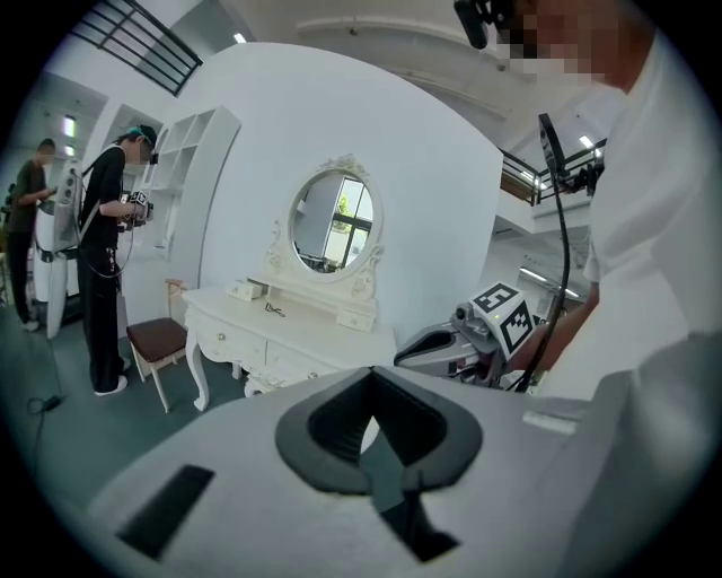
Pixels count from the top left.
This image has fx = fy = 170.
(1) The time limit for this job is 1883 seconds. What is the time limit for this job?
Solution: 1883 seconds
(2) What distance separates the spot at pixel x=385, y=340 from the vanity seen at x=282, y=329, in cm?
Solution: 48.7
(3) Distance from camera: which is greater, the vanity seen at x=282, y=329 or the spot at pixel x=403, y=239?
Solution: spot at pixel x=403, y=239
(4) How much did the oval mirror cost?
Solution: Can't tell from the photo
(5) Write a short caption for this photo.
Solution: Gripper view of an ornate dressing table
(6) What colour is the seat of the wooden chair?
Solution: The chair's seat is dark brown.
